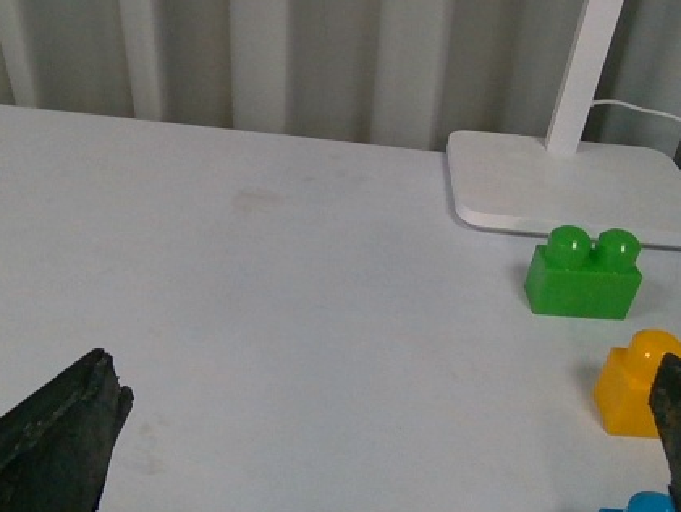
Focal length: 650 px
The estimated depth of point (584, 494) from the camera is 32.3 centimetres.
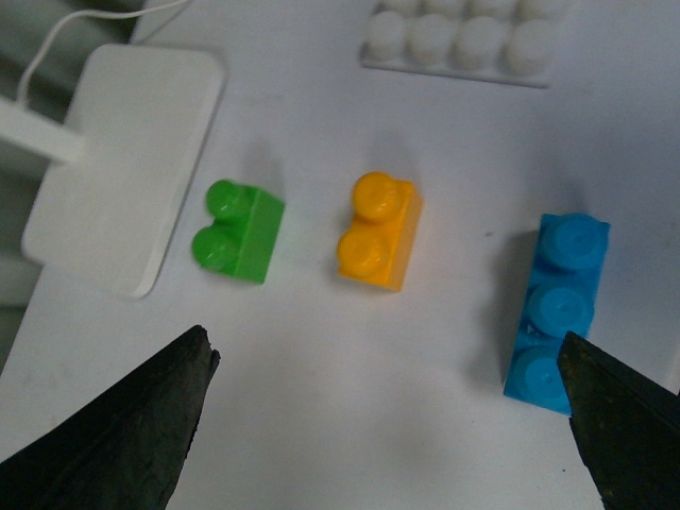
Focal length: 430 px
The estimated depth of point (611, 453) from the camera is 8.2 centimetres.
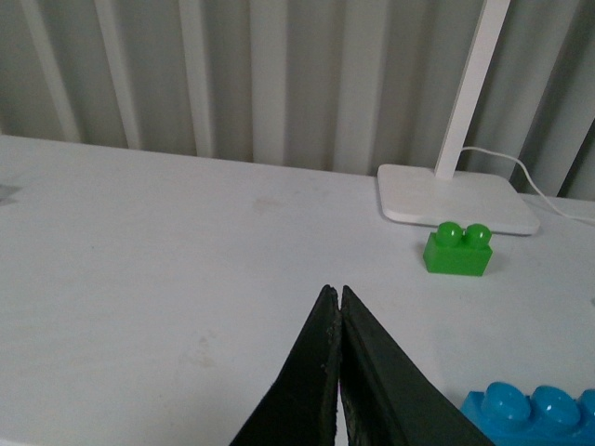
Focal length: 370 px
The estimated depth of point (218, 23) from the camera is 59.8 centimetres.
